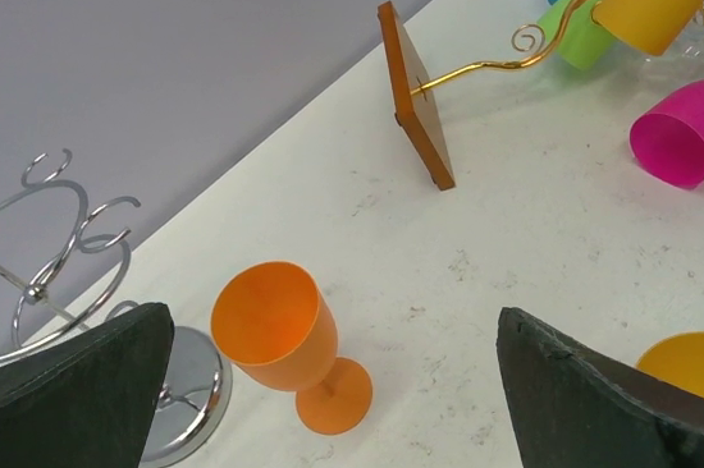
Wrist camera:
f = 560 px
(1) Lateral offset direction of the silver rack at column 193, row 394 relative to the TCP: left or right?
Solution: Left
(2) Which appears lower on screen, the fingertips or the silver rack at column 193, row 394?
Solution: The silver rack at column 193, row 394
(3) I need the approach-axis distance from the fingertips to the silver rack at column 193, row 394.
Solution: 6.0 inches
